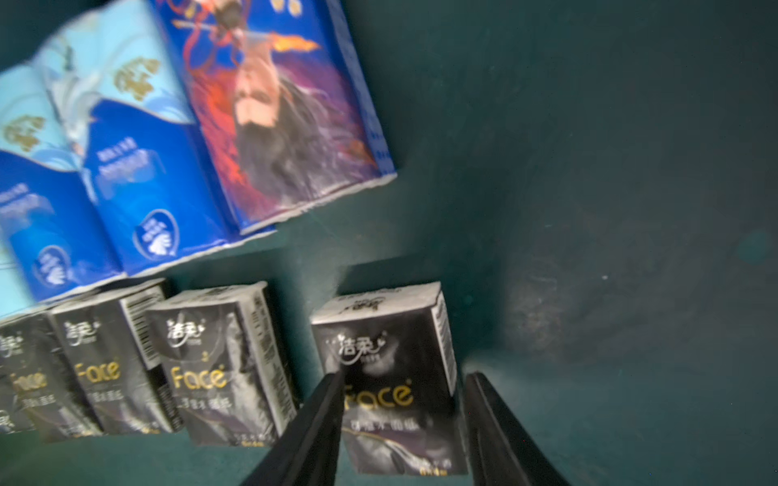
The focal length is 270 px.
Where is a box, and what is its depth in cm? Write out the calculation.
Pixel: (212, 335)
Opposite edges: (168, 382), (280, 355)
Span in the image = √((280 − 168)² + (382 − 355)²) = 115 px
Actual span ≈ 4.7 cm
Distance = focal length × actual span / span in the image = 270 × 4.7 / 115 = 11.0 cm
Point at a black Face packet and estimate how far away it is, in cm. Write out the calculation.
Pixel: (101, 329)
Opposite edges: (106, 292), (124, 433)
Span in the image = √((124 − 106)² + (433 − 292)²) = 142 px
Actual span ≈ 6.3 cm
Distance = focal length × actual span / span in the image = 270 × 6.3 / 142 = 12.0 cm
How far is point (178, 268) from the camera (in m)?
0.13
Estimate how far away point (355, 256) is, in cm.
11.4
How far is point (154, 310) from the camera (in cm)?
11.1
